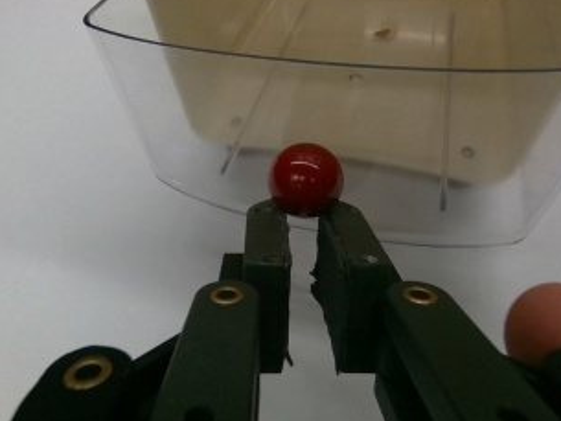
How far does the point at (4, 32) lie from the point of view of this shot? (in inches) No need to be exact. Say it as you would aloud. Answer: Eleven inches.
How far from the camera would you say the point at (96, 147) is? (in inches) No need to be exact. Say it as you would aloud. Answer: Eight inches.
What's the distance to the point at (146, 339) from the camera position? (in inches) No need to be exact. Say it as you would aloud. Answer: Six inches.
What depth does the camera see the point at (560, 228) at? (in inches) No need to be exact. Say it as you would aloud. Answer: Six inches.
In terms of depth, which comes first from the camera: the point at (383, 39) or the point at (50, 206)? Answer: The point at (50, 206).
